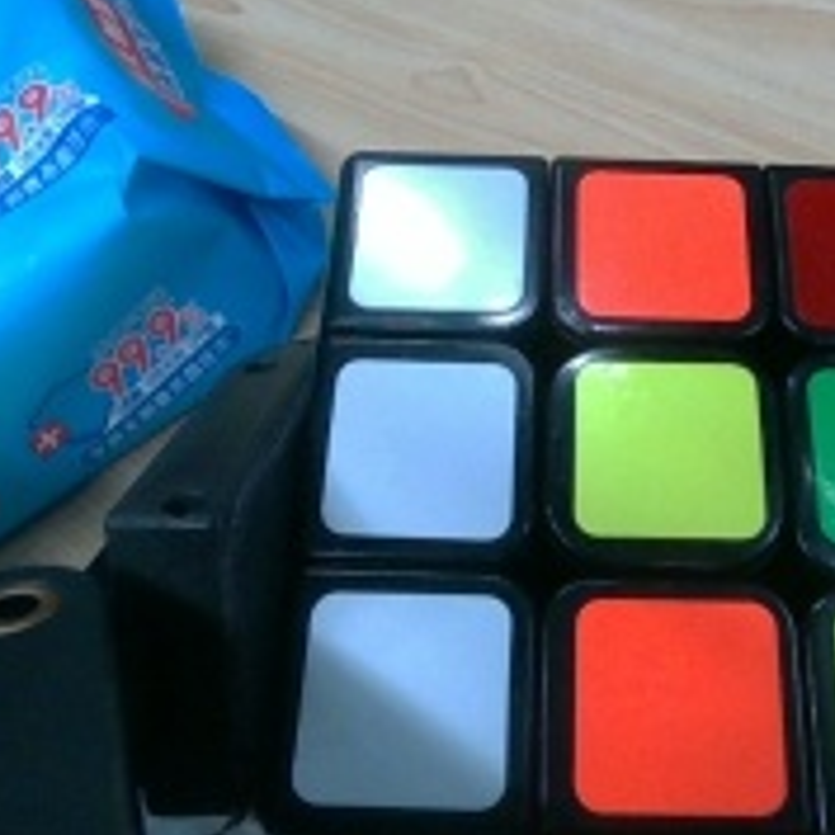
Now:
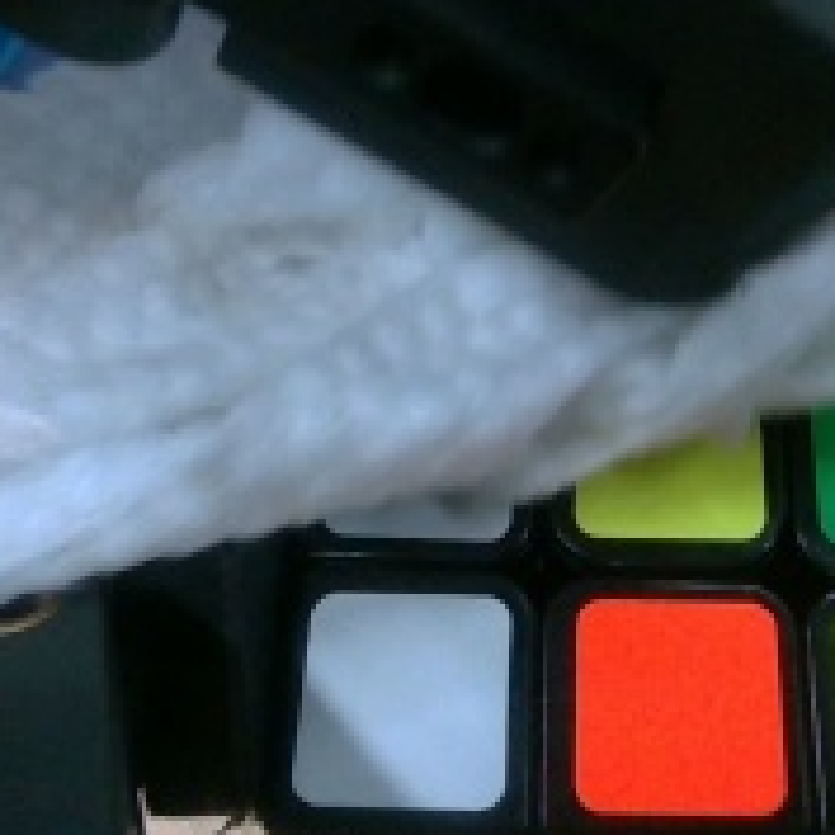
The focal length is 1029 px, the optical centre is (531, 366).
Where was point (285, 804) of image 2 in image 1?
on the gripper
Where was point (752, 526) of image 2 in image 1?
moved
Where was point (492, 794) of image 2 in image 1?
moved
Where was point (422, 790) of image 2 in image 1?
moved
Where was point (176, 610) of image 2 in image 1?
on the gripper
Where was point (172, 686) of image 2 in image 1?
on the gripper
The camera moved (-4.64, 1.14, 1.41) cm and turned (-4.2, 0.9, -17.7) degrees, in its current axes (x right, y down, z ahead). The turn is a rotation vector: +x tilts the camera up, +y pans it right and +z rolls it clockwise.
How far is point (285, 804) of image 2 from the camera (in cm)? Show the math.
Match in image 1: it moves with the camera, so can't triangulate
Depth by eye ≈ 6.5 cm
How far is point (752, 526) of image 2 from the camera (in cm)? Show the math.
Match in image 1: it moved, so can't triangulate
Depth by eye ≈ 7.2 cm
